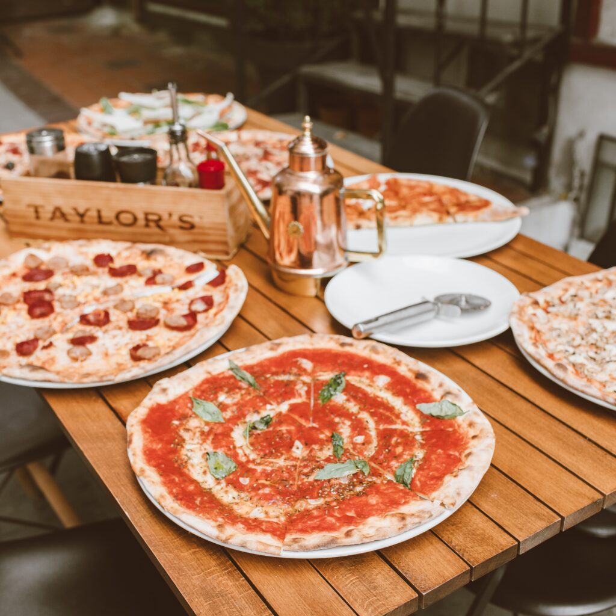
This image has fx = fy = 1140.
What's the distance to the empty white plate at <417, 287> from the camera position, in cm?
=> 128.7 cm
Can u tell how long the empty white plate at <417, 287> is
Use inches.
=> 8.2 in
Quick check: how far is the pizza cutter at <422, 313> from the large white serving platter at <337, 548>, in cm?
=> 35.2 cm
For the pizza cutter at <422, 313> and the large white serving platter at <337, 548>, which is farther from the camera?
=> The pizza cutter
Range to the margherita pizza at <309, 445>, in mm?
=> 1039 mm
